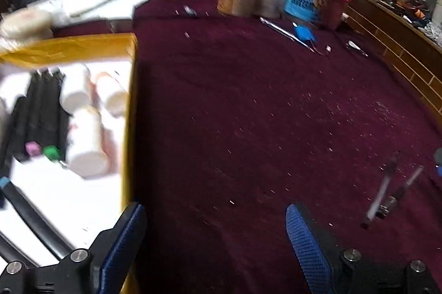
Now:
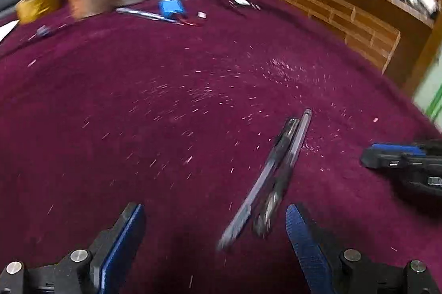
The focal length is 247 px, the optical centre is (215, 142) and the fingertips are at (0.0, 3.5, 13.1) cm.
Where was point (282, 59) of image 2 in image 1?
[383, 103]
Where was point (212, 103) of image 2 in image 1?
[341, 118]
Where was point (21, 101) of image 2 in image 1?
[182, 65]
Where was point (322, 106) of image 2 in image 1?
[406, 145]
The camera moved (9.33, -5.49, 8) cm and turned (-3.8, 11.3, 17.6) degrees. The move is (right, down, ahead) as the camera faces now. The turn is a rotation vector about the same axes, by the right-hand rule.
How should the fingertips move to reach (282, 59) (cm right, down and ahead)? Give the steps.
Same point in image 1: (383, 103)
Lens distortion: too large to triangulate
Depth ≈ 32.1 cm
Right of the camera ≈ 9.3 cm
Down from the camera ≈ -11.5 cm
From the fingertips = (right, down, depth) - fingertips = (9.3, -11.5, 32.1) - (0.0, 3.5, 13.1) = (9.3, -15.0, 19.0) cm
Is that point where the fingertips would close? no
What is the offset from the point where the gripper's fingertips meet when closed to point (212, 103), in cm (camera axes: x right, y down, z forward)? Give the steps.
Same point in image 1: (341, 118)
Lens distortion: too large to triangulate
Depth ≈ 24.6 cm
Right of the camera = (x - centre x) · depth / focal length = (212 - 215) · 24.6 / 247 = -0.3 cm
Down from the camera = (y - centre y) · depth / focal length = (103 - 142) · 24.6 / 247 = -3.9 cm
From the fingertips = (right, down, depth) - fingertips = (-0.3, -3.9, 24.6) - (0.0, 3.5, 13.1) = (-0.3, -7.4, 11.5) cm
Is that point where the fingertips would close? no
